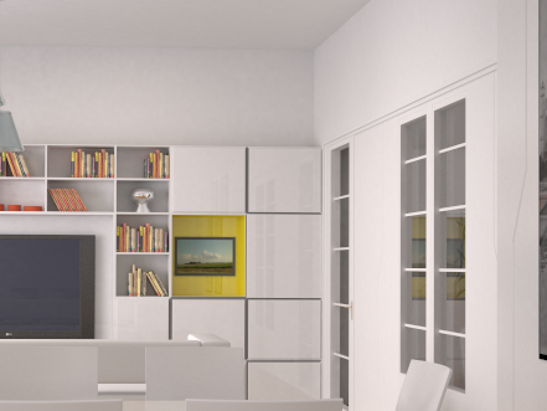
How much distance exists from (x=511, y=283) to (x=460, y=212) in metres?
1.41

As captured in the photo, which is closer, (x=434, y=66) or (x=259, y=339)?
(x=434, y=66)

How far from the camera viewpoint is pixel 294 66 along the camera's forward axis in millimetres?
11295

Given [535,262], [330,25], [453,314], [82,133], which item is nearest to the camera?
[535,262]

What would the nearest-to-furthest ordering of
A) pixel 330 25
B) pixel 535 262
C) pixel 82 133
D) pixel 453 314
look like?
pixel 535 262, pixel 453 314, pixel 330 25, pixel 82 133

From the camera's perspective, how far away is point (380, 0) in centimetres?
899

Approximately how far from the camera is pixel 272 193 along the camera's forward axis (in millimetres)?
10788

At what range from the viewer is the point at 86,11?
30.9ft

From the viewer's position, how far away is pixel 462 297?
283 inches

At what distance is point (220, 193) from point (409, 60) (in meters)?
3.06

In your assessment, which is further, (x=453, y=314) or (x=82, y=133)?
(x=82, y=133)

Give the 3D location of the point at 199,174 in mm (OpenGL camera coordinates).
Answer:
(-723, 300, -10666)

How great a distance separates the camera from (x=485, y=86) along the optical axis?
22.1 ft

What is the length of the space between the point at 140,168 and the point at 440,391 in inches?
275

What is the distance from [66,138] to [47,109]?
339 millimetres

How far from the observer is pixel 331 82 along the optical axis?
10.6 metres

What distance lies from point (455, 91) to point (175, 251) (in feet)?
14.4

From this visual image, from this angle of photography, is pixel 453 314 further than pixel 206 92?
No

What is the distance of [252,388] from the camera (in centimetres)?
1066

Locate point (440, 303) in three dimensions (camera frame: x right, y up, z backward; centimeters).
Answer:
(112, -66, -757)

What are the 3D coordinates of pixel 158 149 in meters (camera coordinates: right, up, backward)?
(-1.15, 0.56, -10.91)

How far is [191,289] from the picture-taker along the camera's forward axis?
35.8 ft

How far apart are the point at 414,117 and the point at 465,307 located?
1.66m
